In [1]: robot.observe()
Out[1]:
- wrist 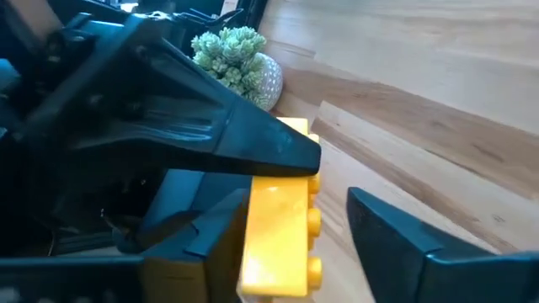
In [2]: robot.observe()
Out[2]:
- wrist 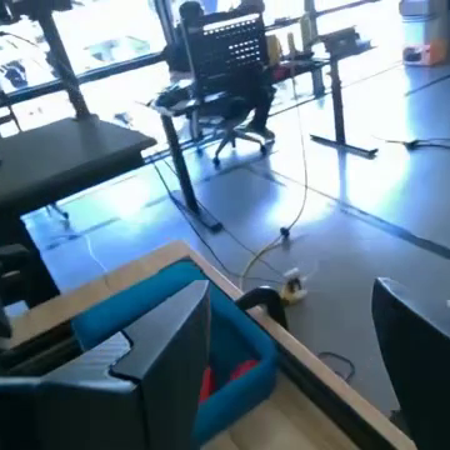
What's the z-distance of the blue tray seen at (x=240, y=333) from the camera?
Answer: Around 530 mm
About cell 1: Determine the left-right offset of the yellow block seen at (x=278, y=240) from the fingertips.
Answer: 9 mm to the left
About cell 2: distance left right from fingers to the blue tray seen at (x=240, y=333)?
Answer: 32 mm to the left
